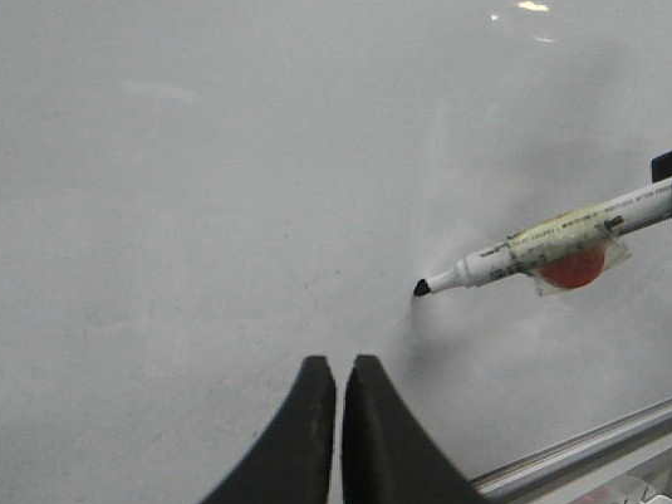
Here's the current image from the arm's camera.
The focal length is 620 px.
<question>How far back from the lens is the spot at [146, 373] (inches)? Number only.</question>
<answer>7.9</answer>
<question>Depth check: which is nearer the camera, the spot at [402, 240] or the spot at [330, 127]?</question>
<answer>spot at [330, 127]</answer>
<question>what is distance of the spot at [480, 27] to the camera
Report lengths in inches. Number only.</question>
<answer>9.4</answer>
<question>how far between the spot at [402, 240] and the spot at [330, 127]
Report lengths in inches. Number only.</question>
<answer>2.5</answer>
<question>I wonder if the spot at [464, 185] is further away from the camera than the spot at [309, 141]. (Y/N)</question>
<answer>Y</answer>
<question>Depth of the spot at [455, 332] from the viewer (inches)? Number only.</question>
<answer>11.8</answer>
